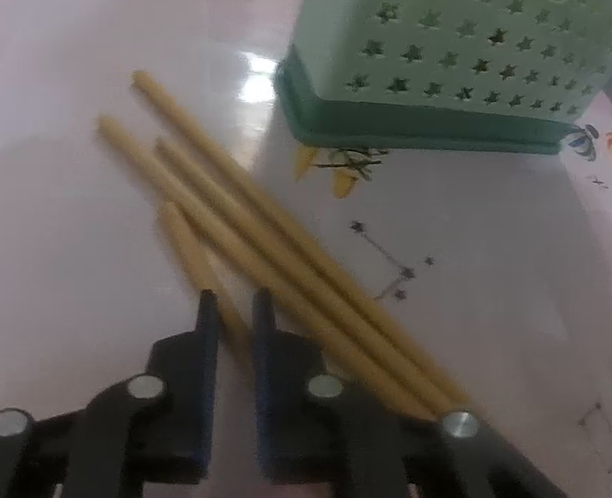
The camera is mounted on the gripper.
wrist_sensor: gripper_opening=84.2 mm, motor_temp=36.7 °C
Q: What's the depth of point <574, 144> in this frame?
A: 26.3cm
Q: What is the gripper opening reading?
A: 84.2 mm
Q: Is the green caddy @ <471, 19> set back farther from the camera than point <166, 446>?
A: Yes
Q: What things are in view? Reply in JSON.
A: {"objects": ["green container with star-shaped holes", "four wooden sticks", "black gripper jaws", "white patterned surface"]}
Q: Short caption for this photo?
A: Gripper reaching for wooden sticks
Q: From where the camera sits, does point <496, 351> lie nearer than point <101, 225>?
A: No
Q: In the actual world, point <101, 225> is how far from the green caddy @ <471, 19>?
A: 15.6cm
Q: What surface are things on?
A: A shiny white patterned surface
